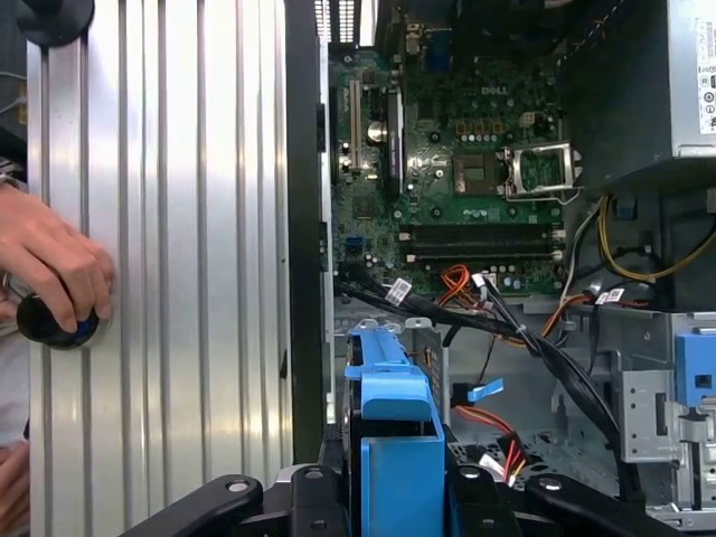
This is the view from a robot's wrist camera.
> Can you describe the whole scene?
An open computer case shows a green motherboard, bundles of black, orange and yellow wires, and a grey metal box at the upper right. A blue and black gripper reaches in from the bottom. On the left, a person's hand holds a round dark object by a ridged silvery metal panel.
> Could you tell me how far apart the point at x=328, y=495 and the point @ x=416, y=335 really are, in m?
0.208
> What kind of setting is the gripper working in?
It is working over the open case of a desktop computer, with its internal parts exposed.
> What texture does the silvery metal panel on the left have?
Long parallel grooves or ridges
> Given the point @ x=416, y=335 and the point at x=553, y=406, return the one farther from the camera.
point at x=553, y=406
